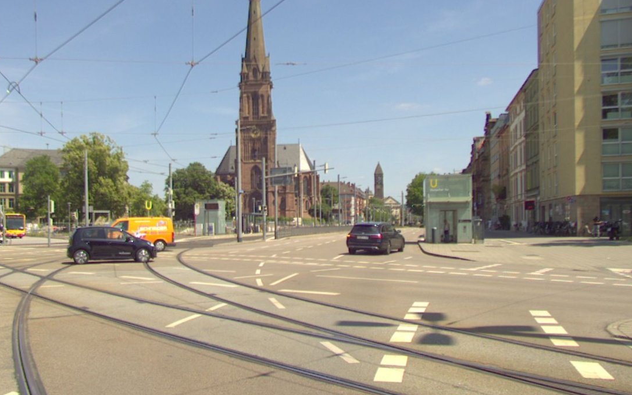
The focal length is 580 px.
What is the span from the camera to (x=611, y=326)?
7.91 meters

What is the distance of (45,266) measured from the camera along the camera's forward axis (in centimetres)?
1946

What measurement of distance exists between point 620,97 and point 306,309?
46995 millimetres

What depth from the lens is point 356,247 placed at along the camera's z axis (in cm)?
2584

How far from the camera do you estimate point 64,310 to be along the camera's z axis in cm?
943

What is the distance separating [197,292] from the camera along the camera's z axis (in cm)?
1192

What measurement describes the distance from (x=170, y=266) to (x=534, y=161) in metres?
56.9

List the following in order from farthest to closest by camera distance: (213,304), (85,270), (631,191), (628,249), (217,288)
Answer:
(631,191), (628,249), (85,270), (217,288), (213,304)

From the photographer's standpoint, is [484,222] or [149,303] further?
[484,222]

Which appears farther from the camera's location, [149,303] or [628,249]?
[628,249]

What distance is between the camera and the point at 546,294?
37.1ft

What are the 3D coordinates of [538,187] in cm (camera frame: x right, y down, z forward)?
(2296, -88, 6470)

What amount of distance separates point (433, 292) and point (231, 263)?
993 cm

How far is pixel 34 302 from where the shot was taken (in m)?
10.3

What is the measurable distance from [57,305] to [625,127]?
48781mm

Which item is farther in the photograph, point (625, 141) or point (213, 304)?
point (625, 141)

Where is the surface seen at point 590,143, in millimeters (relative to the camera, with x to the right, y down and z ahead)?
(21202, -4056, 49082)

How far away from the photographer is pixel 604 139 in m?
49.1

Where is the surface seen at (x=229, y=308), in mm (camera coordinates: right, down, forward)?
(-1457, 1825, 9617)

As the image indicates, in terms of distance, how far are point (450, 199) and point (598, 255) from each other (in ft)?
47.6

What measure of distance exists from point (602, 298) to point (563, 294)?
0.82 m

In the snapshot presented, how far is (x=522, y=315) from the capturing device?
891 centimetres

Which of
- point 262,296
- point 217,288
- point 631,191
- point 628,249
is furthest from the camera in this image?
point 631,191
